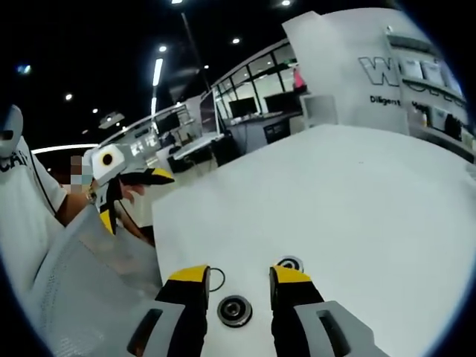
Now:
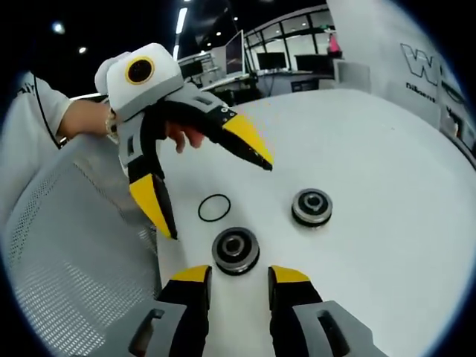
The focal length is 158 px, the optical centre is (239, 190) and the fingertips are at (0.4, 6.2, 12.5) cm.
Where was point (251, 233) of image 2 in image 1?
[244, 299]
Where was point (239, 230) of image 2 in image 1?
[235, 298]
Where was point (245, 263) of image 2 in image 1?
[242, 319]
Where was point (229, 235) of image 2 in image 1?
[228, 302]
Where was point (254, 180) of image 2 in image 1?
[240, 246]
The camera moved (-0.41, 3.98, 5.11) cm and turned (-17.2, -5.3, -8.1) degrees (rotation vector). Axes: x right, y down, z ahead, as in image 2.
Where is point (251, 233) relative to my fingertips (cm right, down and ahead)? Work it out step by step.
In image 1: (244, 299)
Lens distortion: too large to triangulate
Depth ≈ 13.4 cm
Right of the camera ≈ 1.0 cm
Down from the camera ≈ 3.8 cm
From the fingertips = (right, down, depth) - fingertips = (1.0, 3.8, 13.4) - (0.4, 6.2, 12.5) = (0.6, -2.4, 0.9) cm
If I closed now, would that point be between the fingertips? no
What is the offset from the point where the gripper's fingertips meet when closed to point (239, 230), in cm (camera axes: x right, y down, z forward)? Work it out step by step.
In image 1: (235, 298)
Lens distortion: too large to triangulate
Depth ≈ 13.9 cm
Right of the camera ≈ -0.1 cm
Down from the camera ≈ 3.7 cm
From the fingertips = (right, down, depth) - fingertips = (-0.1, 3.7, 13.9) - (0.4, 6.2, 12.5) = (-0.5, -2.5, 1.4) cm
If I closed now, would that point be between the fingertips? no
